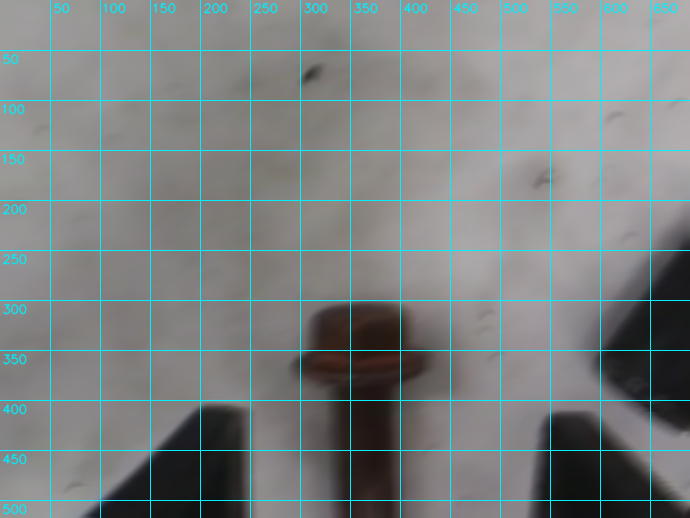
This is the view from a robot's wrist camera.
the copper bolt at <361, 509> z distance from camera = 140 mm
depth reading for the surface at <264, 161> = 141 mm
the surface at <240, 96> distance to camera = 140 mm
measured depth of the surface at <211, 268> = 140 mm
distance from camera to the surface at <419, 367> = 138 mm
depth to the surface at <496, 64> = 147 mm
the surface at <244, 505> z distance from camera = 127 mm
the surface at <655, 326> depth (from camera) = 141 mm
